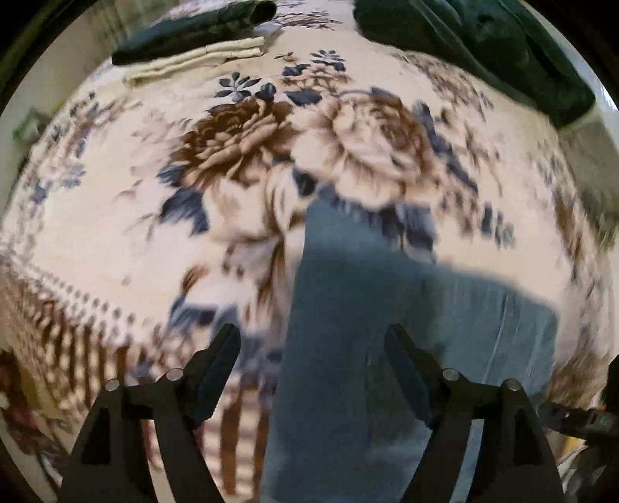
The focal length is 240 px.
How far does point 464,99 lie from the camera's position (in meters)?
0.29

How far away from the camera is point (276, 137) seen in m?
0.23

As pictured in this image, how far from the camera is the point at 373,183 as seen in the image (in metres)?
0.22

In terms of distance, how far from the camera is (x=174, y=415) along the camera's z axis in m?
0.05

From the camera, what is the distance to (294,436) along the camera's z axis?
0.14m

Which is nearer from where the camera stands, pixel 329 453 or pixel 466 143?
pixel 329 453

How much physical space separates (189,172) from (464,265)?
0.31m

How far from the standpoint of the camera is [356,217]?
0.21m

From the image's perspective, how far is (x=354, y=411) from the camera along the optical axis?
0.14 m

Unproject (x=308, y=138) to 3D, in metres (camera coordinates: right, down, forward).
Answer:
(-0.004, -0.136, 0.236)

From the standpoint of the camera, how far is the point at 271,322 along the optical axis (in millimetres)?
185

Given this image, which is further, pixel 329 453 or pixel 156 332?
pixel 156 332

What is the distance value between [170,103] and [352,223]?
0.33 m

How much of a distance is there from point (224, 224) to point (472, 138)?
1.219ft

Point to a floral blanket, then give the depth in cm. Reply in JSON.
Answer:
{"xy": [154, 231], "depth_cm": 19.5}

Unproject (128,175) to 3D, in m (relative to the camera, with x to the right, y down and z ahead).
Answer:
(-0.230, -0.104, 0.209)

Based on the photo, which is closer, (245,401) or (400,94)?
(245,401)

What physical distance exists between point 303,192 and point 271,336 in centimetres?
13.5

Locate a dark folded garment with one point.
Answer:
(185, 27)
